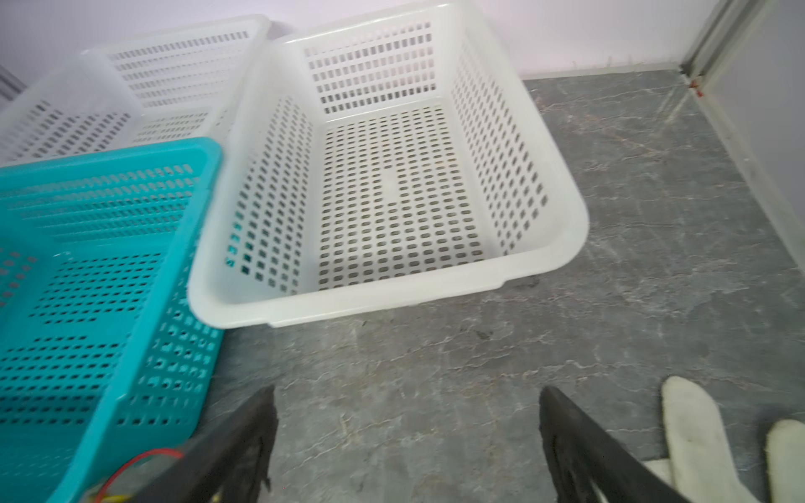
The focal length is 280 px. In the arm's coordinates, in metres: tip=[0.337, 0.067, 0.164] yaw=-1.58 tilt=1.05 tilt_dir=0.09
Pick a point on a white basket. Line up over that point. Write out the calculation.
White basket: pixel (395, 170)
Where the gripper would land: (436, 421)
Gap right in the picture ≈ -0.034 m
Gap up in the picture ≈ 0.251 m
Picture right, in the arm's axes = (cos(yaw), sin(yaw)) = (cos(-1.58), sin(-1.58)) = (-0.009, -1.000)
Picture up, in the arm's axes = (-sin(yaw), cos(yaw)) = (1.000, -0.009)
Move = gap right * picture right + gap up * picture up = -0.034 * (-0.009, -1.000) + 0.251 * (1.000, -0.009) = (0.251, 0.032) m
Goal = tip + move = (0.337, 0.067) + (0.251, 0.032) = (0.588, 0.099) m
Length of the move = sqrt(0.251^2 + 0.032^2) = 0.253 m
Lined up before moving (within 0.02 m)? 0.253 >= 0.02, so no
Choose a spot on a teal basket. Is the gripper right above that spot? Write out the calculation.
Teal basket: pixel (107, 350)
Where the gripper would land: (436, 421)
Gap right in the picture ≈ -0.334 m
Gap up in the picture ≈ 0.062 m
Picture right, in the arm's axes = (cos(yaw), sin(yaw)) = (cos(-1.58), sin(-1.58)) = (-0.009, -1.000)
Picture up, in the arm's axes = (-sin(yaw), cos(yaw)) = (1.000, -0.009)
Move = gap right * picture right + gap up * picture up = -0.334 * (-0.009, -1.000) + 0.062 * (1.000, -0.009) = (0.065, 0.333) m
Goal = tip + move = (0.337, 0.067) + (0.065, 0.333) = (0.402, 0.400) m
Length of the move = sqrt(0.065^2 + 0.333^2) = 0.339 m
Lined up (within 0.02 m)? 0.339 >= 0.02, so no
